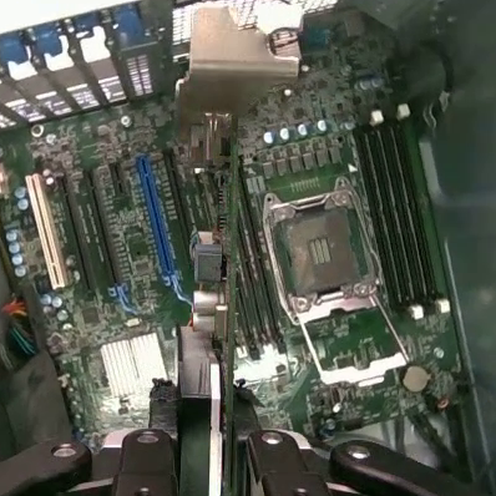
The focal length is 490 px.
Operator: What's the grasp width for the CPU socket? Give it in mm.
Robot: Maybe 79 mm.
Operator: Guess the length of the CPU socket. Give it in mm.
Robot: Approximately 138 mm.
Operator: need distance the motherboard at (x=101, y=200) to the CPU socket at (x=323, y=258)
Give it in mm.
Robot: My estimate is 175 mm.
